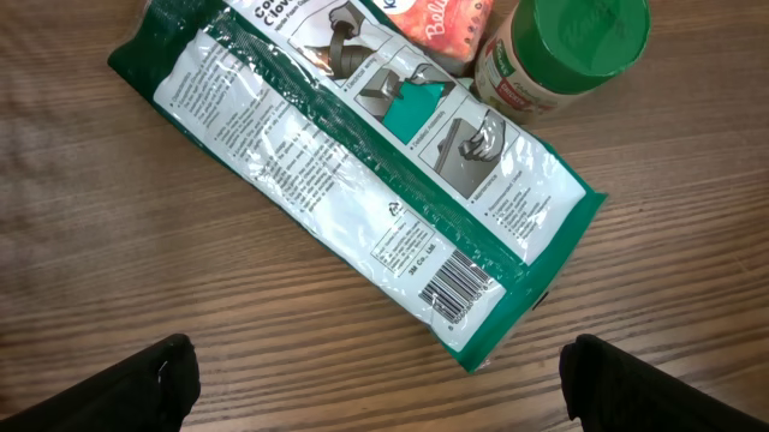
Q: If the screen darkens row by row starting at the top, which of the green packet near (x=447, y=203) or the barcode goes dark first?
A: the green packet
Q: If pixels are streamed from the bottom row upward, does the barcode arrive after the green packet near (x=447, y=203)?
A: no
